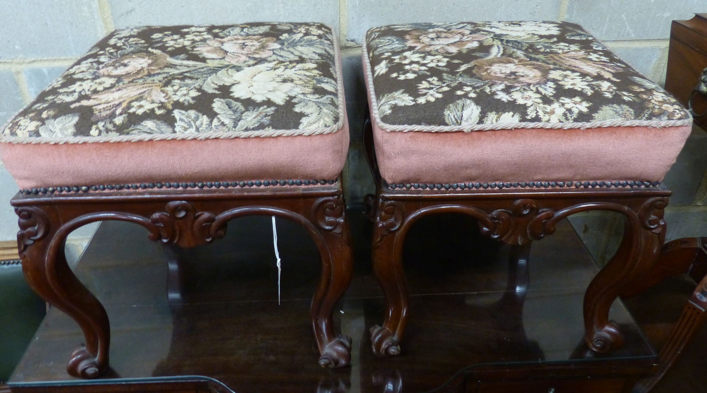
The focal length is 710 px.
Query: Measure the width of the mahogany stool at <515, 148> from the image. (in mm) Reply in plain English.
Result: The estimated width of the mahogany stool at <515, 148> is 460 mm.
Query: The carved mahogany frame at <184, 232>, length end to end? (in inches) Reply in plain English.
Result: The estimate for the length of the carved mahogany frame at <184, 232> is 16.6 in.
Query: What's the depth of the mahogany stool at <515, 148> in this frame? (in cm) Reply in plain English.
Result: The mahogany stool at <515, 148> is at a depth of 86.5 cm.
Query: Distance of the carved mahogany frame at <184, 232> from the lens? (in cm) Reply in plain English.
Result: Relative to the camera, the carved mahogany frame at <184, 232> sits at a depth of 91.5 cm.
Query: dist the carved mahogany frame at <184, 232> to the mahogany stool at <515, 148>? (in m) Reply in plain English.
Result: The mahogany stool at <515, 148> lies at a distance from the carved mahogany frame at <184, 232> of about 0.435 m.
